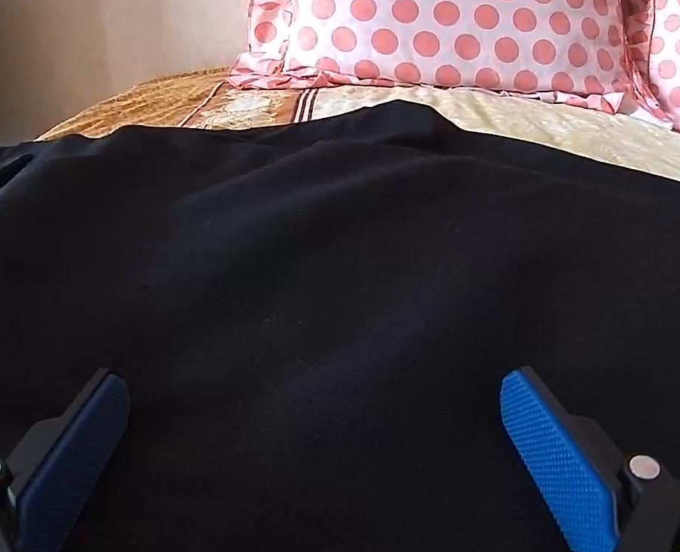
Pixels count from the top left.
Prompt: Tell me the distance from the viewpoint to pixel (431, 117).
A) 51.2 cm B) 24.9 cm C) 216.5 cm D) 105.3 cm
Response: B

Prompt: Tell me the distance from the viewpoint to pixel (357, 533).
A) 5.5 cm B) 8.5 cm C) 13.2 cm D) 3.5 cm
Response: B

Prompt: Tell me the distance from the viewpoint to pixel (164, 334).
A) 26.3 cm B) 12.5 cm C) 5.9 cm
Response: B

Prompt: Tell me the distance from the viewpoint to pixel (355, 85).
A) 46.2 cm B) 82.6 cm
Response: A

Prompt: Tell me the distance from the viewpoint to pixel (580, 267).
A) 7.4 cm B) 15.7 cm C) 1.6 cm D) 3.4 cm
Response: B

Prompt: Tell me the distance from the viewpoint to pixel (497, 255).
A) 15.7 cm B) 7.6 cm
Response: A

